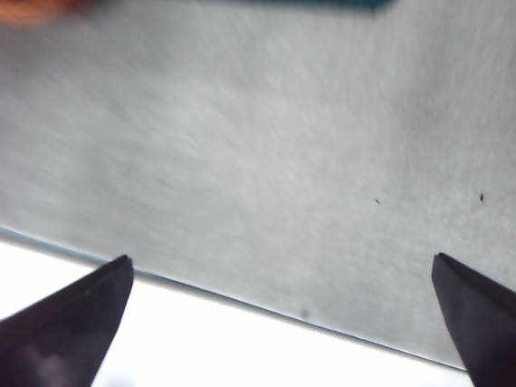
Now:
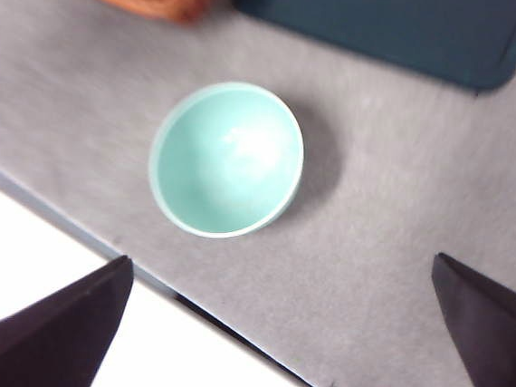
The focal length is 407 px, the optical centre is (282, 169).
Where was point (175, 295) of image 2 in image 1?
[149, 277]
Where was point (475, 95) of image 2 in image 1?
[372, 12]
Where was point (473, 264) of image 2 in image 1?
[401, 175]
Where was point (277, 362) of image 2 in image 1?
[252, 305]
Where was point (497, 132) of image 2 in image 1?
[399, 44]
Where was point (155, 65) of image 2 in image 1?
[57, 63]
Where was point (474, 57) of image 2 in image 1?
out of view
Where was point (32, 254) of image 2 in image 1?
[7, 278]
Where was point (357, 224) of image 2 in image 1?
[292, 168]
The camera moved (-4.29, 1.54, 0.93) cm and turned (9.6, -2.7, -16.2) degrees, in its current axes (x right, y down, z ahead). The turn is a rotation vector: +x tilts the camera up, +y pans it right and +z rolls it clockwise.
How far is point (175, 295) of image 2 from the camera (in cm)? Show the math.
In image 1: (149, 277)
Lens distortion: small
With the camera's turn undone = (149, 277) rotated by (-9.6, 2.7, 16.2) degrees = (128, 309)
Parallax in x = 128 − 175 = -47 px
Pixels from centre = 128 − 282 = -154 px
Depth = (focal length × move right − pixels from centre × move ahead) / parallax = (407 × (-4.29) − (-154) × 0.93) / (-47) = (-1746.03 − (-143.22)) / (-47) = -1602.81 / (-47) = 34.1 cm
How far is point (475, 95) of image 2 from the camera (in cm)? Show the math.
In image 1: (372, 12)
Lens distortion: small
With the camera's turn undone = (372, 12) rotated by (-9.6, 2.7, 16.2) degrees = (418, 116)
Parallax in x = 418 − 475 = -57 px
Pixels from centre = 418 − 282 = 136 px
Depth = (focal length × move right − pixels from centre × move ahead) / parallax = (407 × (-4.29) − 136 × 0.93) / (-57) = (-1746.03 − 126.48) / (-57) = -1872.51 / (-57) = 32.9 cm
